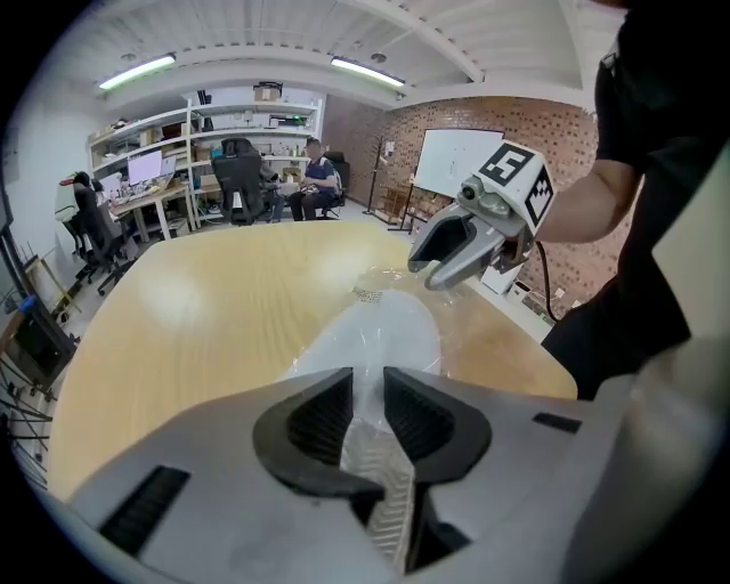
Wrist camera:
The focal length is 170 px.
**What's the camera depth reading for pixel (281, 189)? I need it in inches. Reply in plain English.**
That's 93.9 in.

**Tell me how far into the scene pixel (238, 172) sits, measured from the camera. I need it in inches. Reply in plain English.**
It's roughly 48.7 in from the lens.

**I want to know how far pixel (281, 189) is from pixel (375, 267). I need it in inches. Reply in plain English.**
Close to 115.2 in.

**Please report how much more distance separates the camera from pixel (260, 142) than from pixel (505, 317). I need it in inches. Reply in plain English.**
97.5 in.

**What's the distance to pixel (236, 376) from the camera position? I need it in inches. Reply in plain English.**
4.4 in.

**Need depth of pixel (354, 238) from the camera. I need it in inches. Reply in plain English.**
Depth: 15.2 in.

